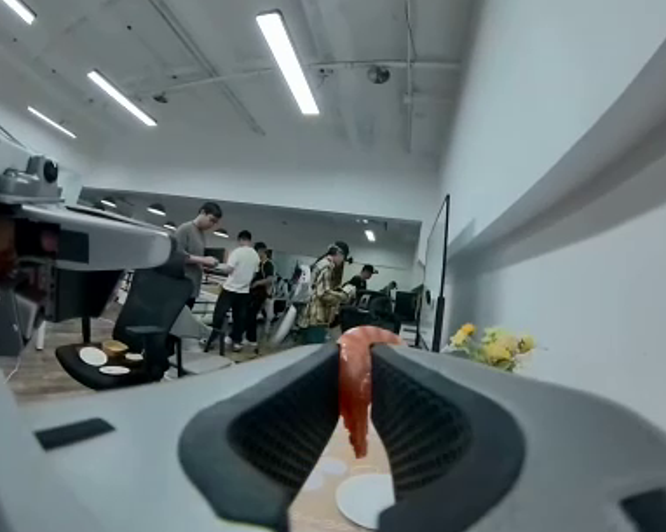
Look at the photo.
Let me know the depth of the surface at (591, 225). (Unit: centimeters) 52.9 centimeters
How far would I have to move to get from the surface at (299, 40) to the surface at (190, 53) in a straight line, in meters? 1.381 meters
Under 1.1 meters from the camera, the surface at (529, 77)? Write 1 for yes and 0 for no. 1
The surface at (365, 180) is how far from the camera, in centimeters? 351.9 centimeters
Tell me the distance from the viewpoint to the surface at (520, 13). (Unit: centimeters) 53.6 centimeters
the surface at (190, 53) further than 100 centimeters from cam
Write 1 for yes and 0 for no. 1
